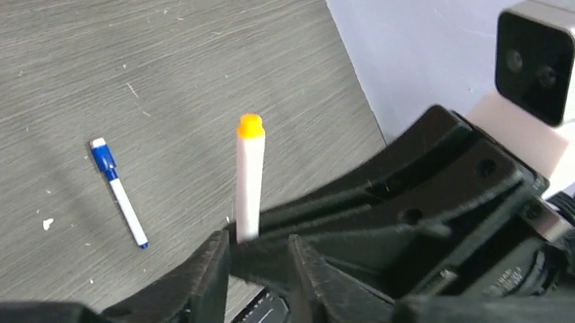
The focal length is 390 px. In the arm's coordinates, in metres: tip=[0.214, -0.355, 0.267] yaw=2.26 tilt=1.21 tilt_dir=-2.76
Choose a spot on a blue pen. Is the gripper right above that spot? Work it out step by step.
Blue pen: pixel (102, 155)
Going straight down, the gripper lands at: (235, 242)
Offset right in the image ~ 0.005 m, ignoring height (the point only appears left of the landing spot because of the viewpoint)
Offset up in the image ~ 0.094 m
Image right, in the arm's axes = (cos(yaw), sin(yaw)) = (cos(2.26), sin(2.26)) = (-0.636, 0.772)
Image up, in the arm's axes = (-sin(yaw), cos(yaw)) = (-0.772, -0.636)
Move = offset right * image right + offset up * image up = 0.005 * (-0.636, 0.772) + 0.094 * (-0.772, -0.636) = (-0.076, -0.056) m
New position = tip + move = (0.214, -0.355) + (-0.076, -0.056) = (0.138, -0.411) m
Length of the move = sqrt((-0.076)**2 + (-0.056)**2) = 0.094 m
Lined up (within 0.02 m)? 0.094 >= 0.02, so no
